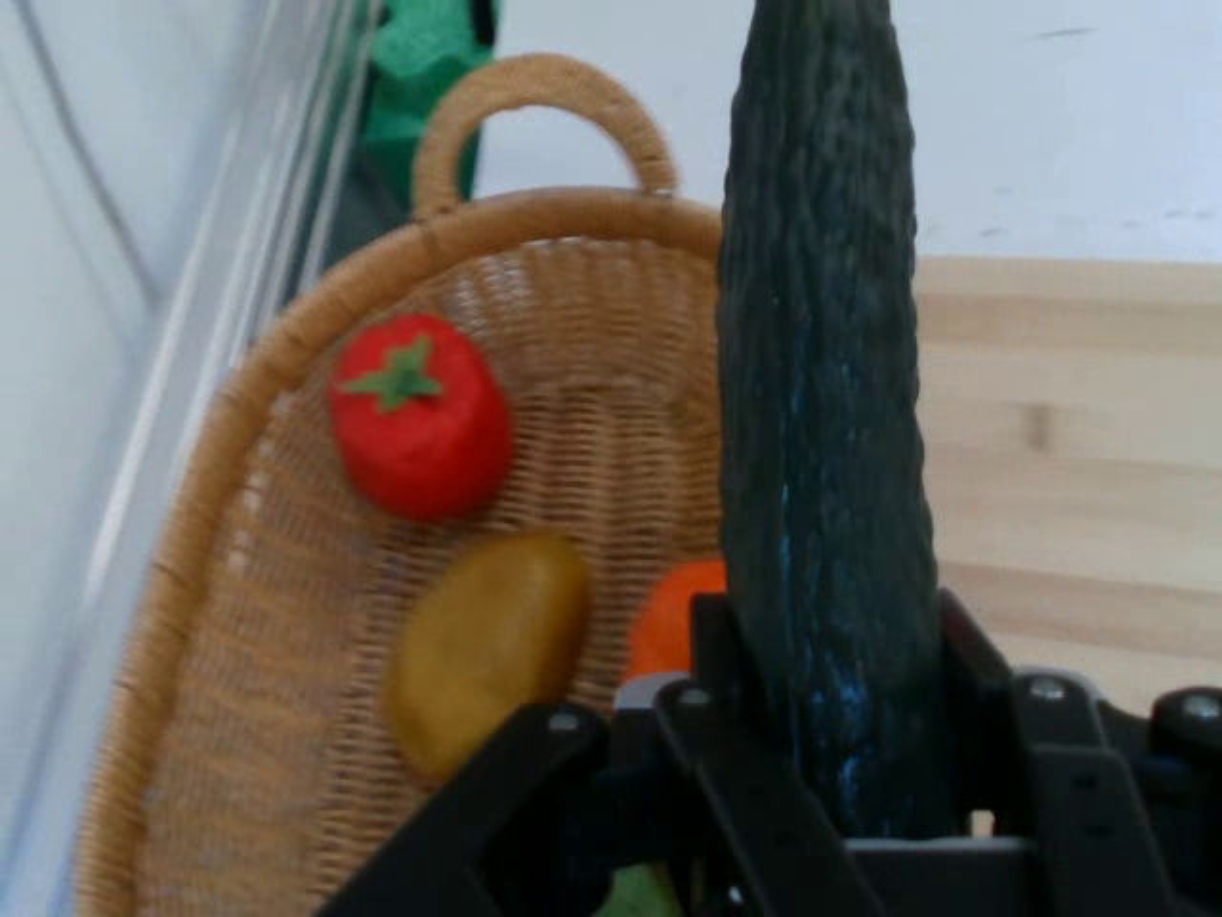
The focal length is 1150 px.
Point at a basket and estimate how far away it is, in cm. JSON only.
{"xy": [249, 572], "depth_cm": 43.9}
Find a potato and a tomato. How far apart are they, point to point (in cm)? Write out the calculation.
Potato: pixel (489, 644), depth ~ 37.6 cm
Tomato: pixel (417, 415), depth ~ 41.8 cm
Difference in the image plane ~ 8.2 cm
Depth difference = 41.8 - 37.6 = 4.2 cm
Distance = sqrt(difference in the image plane**2 + depth difference**2) = sqrt(8.2**2 + 4.2**2) = 9.2 cm
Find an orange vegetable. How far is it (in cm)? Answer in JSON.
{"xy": [674, 616], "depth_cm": 35.1}
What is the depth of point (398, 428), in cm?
41.7
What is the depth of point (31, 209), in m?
0.550
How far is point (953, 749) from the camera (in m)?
0.148
